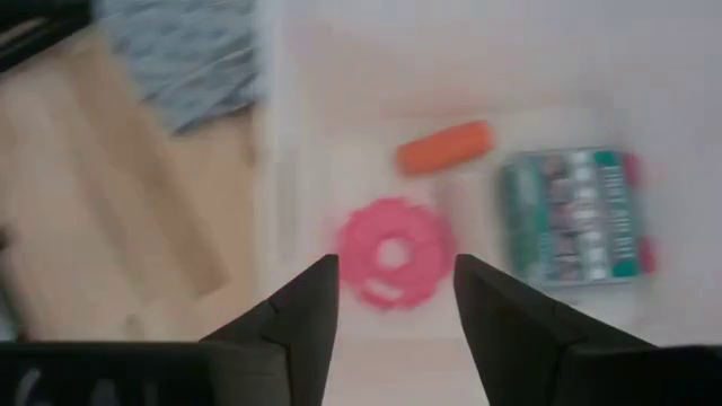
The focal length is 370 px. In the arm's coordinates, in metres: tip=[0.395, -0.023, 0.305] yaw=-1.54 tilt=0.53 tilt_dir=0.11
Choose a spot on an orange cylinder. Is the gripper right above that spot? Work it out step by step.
Orange cylinder: at (459, 142)
Where the gripper would land: (384, 267)
Gap right in the image ≈ 0.085 m
Gap up in the image ≈ 0.140 m
Image right, in the arm's axes = (cos(yaw), sin(yaw)) = (cos(-1.54), sin(-1.54)) = (0.031, -1.000)
Image up, in the arm's axes = (-sin(yaw), cos(yaw)) = (1.000, 0.031)
Move = gap right * image right + gap up * image up = 0.085 * (0.031, -1.000) + 0.140 * (1.000, 0.031) = (0.143, -0.081) m
New position = tip + move = (0.395, -0.023) + (0.143, -0.081) = (0.538, -0.104) m
Length of the move = sqrt(0.143^2 + (-0.081)^2) = 0.164 m
Lined up (within 0.02 m)? 0.164 >= 0.02, so no
